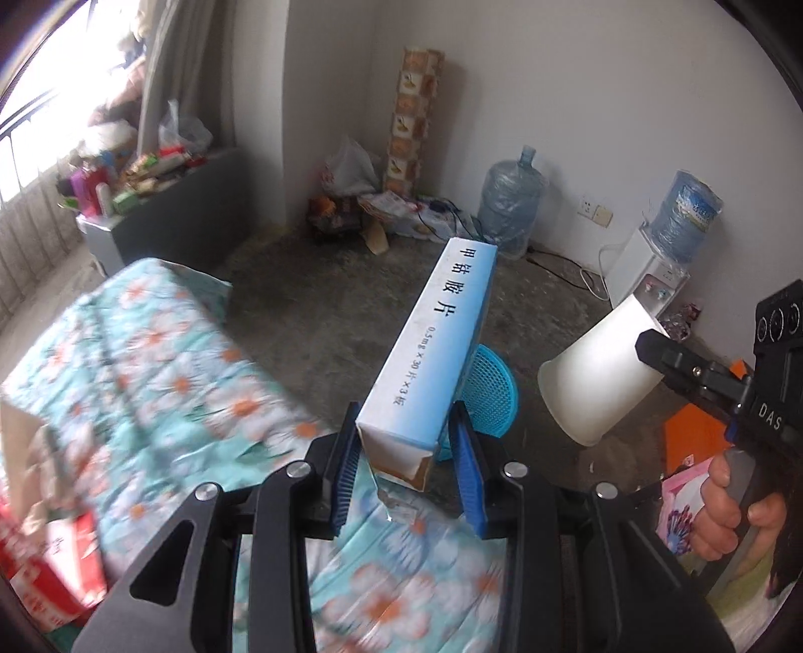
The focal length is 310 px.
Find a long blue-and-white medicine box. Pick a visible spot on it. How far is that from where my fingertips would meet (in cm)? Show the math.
Where the fingertips would meet: at (401, 419), depth ≈ 13.1 cm
Long blue-and-white medicine box: at (434, 346), depth ≈ 11.3 cm
Forward = object depth − fingertip depth = 11.3 − 13.1 = -1.8 cm
Right of the fingertips ≈ 1.2 cm
Down from the fingertips ≈ -3.2 cm
Straight-line distance = √(forward² + right² + down²) = √((-1.8)² + 1.2² + (-3.2)²) = 3.9 cm
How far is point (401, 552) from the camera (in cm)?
16.9
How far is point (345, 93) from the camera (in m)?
1.01
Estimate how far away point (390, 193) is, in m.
1.24
